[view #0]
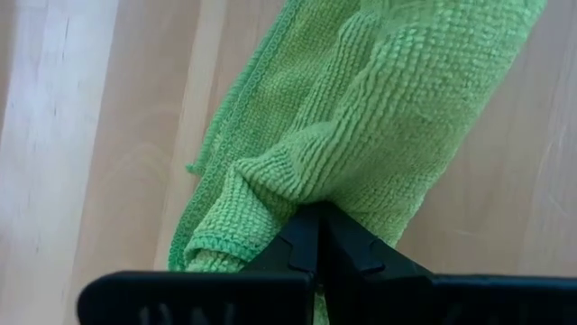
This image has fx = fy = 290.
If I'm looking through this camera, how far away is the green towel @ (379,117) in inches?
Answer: 3.2
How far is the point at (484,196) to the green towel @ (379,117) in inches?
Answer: 1.7
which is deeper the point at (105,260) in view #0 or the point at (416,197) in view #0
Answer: point at (105,260) in view #0
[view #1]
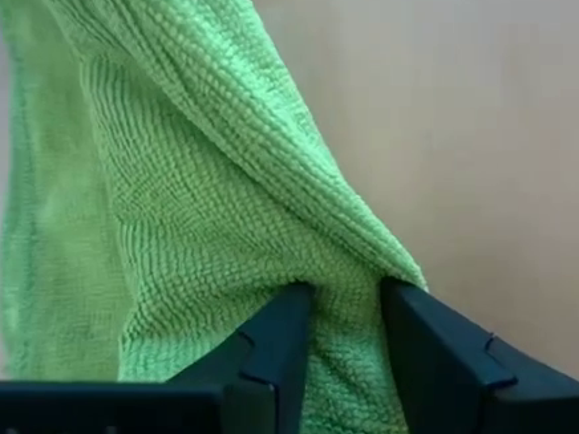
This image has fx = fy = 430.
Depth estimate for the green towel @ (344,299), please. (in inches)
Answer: 3.9
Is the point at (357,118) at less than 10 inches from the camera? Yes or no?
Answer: yes
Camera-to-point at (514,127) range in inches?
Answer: 3.8
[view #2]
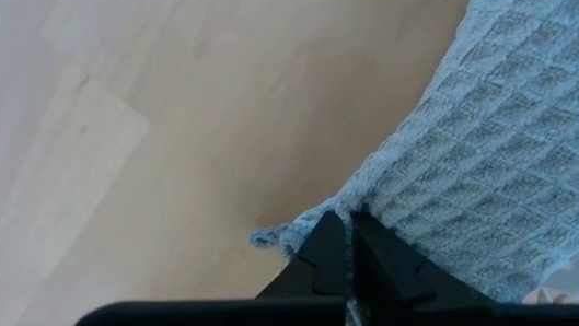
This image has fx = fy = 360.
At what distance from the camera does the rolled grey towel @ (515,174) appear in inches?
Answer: 3.2
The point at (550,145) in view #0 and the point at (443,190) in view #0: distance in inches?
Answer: 1.3
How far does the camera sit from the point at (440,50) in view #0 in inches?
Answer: 3.0
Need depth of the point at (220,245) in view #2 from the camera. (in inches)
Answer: 4.6
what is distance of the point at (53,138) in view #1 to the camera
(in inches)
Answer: 4.9
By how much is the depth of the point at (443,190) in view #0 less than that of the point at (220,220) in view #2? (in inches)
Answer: 0.9
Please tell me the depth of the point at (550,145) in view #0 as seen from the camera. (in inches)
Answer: 3.4
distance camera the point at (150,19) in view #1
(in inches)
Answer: 4.0
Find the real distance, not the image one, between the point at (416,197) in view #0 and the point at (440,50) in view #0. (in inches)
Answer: 1.7
